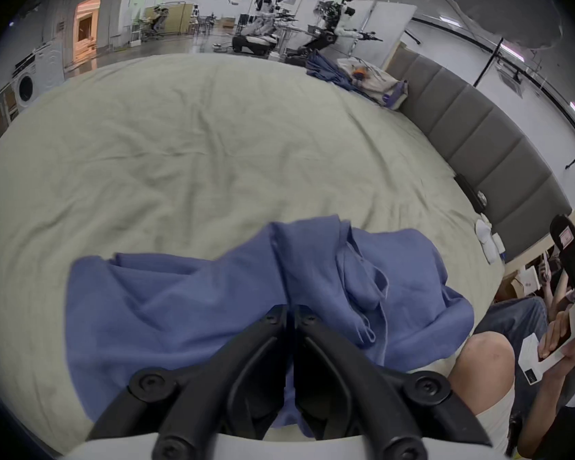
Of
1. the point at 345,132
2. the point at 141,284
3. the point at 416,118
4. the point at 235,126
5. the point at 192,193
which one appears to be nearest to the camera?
the point at 141,284

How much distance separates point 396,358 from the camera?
12.5 centimetres

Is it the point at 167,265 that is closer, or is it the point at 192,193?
the point at 167,265

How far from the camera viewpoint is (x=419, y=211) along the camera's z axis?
11.74 inches

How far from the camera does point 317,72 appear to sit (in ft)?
2.074

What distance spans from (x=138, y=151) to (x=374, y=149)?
0.430m

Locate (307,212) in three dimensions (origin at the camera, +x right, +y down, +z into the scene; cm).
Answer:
(2.2, -2.0, 21.7)

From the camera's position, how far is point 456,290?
0.229 meters

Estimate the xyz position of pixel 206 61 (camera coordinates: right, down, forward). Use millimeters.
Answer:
(-291, -585, 469)

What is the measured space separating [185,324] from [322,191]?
0.685ft

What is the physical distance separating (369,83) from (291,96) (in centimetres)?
55.2

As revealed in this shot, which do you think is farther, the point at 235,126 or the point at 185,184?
the point at 235,126

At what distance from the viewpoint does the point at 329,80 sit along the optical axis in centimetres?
65.3

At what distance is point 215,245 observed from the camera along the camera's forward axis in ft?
0.544

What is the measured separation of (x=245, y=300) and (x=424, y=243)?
0.210 metres

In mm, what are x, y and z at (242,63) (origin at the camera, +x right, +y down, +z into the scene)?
(-173, -613, 527)

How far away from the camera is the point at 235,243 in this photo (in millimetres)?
172

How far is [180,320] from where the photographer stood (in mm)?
121

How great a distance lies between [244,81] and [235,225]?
0.447 meters

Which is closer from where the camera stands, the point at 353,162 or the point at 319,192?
the point at 319,192

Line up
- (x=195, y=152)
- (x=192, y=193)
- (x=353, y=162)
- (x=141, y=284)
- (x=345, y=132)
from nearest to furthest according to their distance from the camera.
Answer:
(x=141, y=284) < (x=192, y=193) < (x=195, y=152) < (x=353, y=162) < (x=345, y=132)

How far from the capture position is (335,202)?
23.9cm

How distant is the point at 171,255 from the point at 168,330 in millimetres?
60
